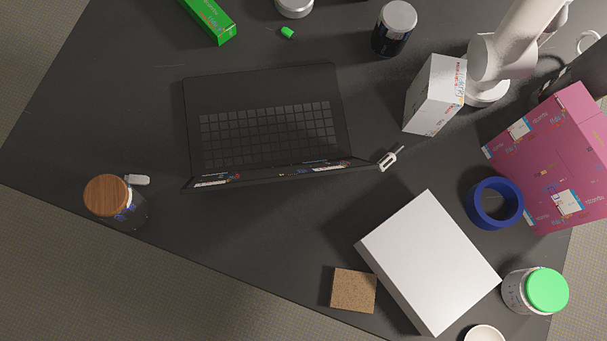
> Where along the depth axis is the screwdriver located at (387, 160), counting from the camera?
995 mm
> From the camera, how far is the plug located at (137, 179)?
960 mm
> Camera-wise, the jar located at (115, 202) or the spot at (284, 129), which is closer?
the jar located at (115, 202)
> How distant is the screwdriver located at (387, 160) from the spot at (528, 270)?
323 mm
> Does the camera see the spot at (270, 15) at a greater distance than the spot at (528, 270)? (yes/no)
yes
